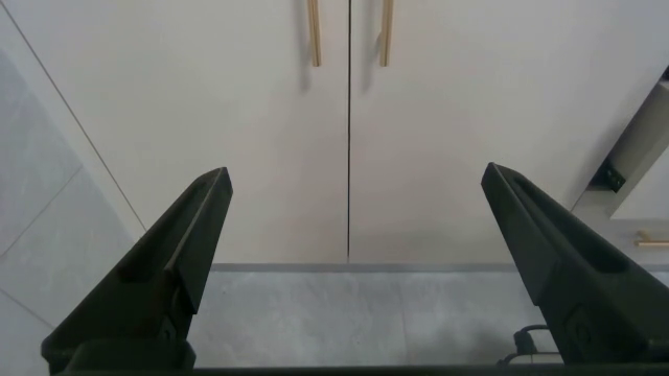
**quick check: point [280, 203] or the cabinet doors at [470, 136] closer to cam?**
the cabinet doors at [470, 136]

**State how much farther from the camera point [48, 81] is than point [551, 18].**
roughly 2.3 inches

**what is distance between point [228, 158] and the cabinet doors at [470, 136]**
roughly 13.6 inches

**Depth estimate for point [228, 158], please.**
roughly 19.3 inches

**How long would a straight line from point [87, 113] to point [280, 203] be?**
roughly 11.4 inches

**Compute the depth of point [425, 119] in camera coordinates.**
roughly 17.7 inches

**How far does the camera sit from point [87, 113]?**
roughly 17.4 inches

